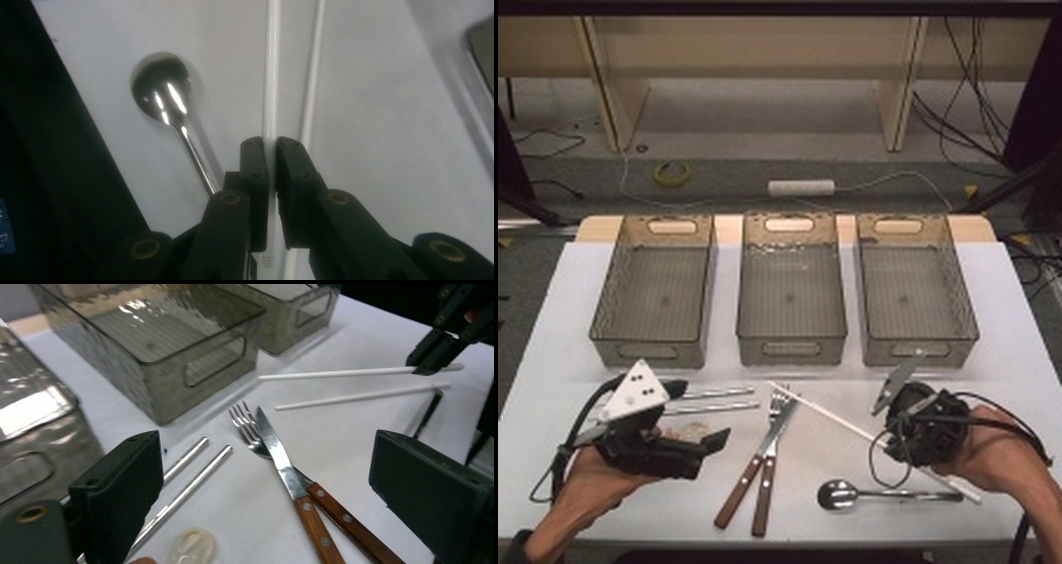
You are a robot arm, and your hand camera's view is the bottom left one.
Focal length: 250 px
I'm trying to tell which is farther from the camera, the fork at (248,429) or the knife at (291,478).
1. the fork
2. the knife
1
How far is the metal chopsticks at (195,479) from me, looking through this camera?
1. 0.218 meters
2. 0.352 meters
1
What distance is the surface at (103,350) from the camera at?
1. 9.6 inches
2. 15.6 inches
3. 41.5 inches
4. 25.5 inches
1
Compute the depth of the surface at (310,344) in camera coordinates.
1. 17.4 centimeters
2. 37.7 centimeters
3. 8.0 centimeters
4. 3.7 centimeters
2
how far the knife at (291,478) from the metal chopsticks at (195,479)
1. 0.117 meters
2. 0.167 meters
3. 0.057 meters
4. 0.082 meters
4
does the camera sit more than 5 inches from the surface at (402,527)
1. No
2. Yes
2
